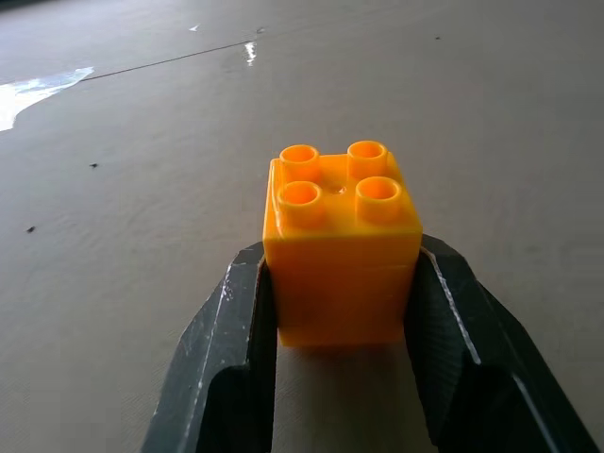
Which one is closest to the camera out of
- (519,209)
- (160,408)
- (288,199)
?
(160,408)

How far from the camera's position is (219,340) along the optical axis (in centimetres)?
6.2

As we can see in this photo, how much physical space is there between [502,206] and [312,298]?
8.4cm

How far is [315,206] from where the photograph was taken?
7.4 cm

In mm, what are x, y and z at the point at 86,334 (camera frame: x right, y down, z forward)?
(-62, 31, 105)

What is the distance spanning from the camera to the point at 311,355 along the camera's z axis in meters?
0.089

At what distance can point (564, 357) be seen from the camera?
0.087m

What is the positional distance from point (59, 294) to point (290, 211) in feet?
0.295

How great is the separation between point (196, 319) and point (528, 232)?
0.347ft

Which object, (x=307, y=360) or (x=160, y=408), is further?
(x=307, y=360)

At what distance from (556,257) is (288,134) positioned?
0.379 feet

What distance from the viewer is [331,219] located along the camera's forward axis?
7.7 cm

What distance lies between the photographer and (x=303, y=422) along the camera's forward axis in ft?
0.260

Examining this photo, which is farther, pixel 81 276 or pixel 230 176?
pixel 230 176

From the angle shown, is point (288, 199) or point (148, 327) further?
point (148, 327)

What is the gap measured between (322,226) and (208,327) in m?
0.029

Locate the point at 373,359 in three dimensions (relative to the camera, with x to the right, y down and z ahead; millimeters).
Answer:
(16, 31, 86)

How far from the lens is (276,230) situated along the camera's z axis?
7.5 cm

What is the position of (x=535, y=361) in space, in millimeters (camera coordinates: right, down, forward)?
(38, 22, 59)

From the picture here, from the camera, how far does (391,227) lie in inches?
2.91

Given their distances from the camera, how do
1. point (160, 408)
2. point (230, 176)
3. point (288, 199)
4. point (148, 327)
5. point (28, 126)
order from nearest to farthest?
1. point (160, 408)
2. point (288, 199)
3. point (148, 327)
4. point (230, 176)
5. point (28, 126)

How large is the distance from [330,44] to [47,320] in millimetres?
233

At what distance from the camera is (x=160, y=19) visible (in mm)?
320
